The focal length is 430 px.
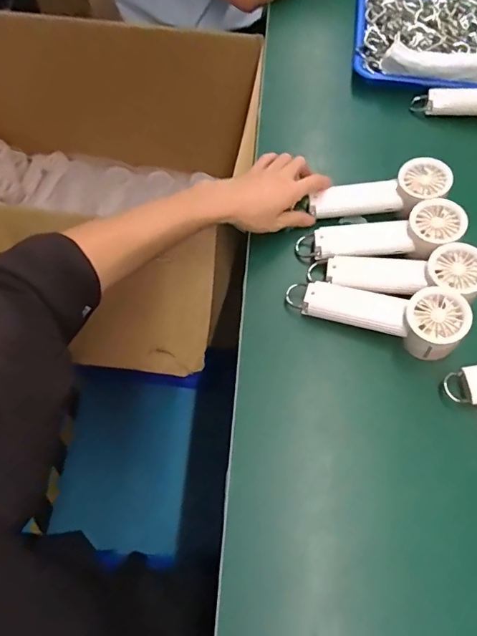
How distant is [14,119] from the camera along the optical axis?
3.577ft

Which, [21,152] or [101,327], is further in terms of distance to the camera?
[21,152]

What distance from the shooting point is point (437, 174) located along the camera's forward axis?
516mm

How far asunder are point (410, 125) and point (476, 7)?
0.267 meters

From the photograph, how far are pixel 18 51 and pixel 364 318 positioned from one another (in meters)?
0.998

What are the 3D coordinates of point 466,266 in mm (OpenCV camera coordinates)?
(255, -57, 463)

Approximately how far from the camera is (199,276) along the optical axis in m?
0.598

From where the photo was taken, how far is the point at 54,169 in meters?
1.116

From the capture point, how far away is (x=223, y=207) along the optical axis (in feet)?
1.515

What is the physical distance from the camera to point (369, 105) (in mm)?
694

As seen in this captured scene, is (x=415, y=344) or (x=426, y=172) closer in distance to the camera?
(x=415, y=344)

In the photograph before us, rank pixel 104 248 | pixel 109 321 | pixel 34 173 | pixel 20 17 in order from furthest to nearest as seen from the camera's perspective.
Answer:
pixel 34 173
pixel 20 17
pixel 109 321
pixel 104 248

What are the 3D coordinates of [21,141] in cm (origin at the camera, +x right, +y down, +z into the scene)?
(-54.2, -44.8, 113.8)

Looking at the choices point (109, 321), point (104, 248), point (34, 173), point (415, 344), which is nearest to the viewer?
point (104, 248)

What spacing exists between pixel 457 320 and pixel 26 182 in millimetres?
1057

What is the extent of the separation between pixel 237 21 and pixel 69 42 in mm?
407

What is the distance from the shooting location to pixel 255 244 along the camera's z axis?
560mm

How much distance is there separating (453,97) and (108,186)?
812 millimetres

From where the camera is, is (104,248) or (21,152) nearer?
(104,248)

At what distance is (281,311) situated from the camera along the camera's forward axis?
518 mm

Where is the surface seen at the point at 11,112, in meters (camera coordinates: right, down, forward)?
(-0.536, -0.492, 1.073)

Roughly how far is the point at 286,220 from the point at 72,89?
0.924 meters

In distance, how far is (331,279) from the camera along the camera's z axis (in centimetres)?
50.3
